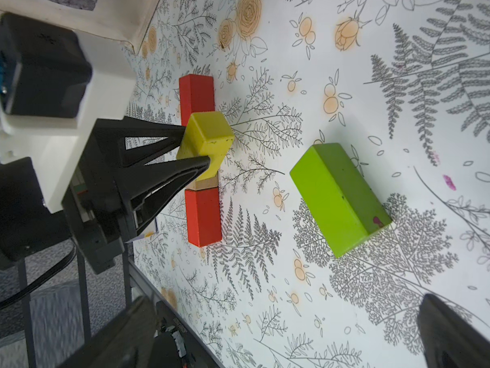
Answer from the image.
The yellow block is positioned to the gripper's left.
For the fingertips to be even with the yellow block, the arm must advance 15.0 centimeters.
